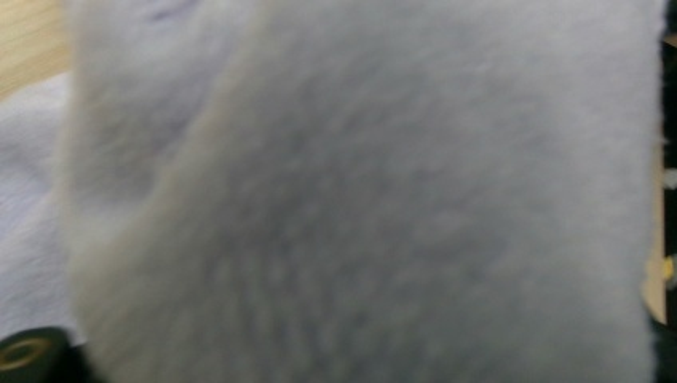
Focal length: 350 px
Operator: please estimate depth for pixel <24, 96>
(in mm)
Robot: 116 mm.
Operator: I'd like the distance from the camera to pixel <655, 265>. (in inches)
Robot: 7.5 in.
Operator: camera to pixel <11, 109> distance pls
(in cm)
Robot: 11.2 cm.
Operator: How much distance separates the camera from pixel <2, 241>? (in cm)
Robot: 10.0 cm.
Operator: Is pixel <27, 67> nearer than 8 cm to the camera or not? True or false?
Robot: False.
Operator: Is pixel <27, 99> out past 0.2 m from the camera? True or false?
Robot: False.
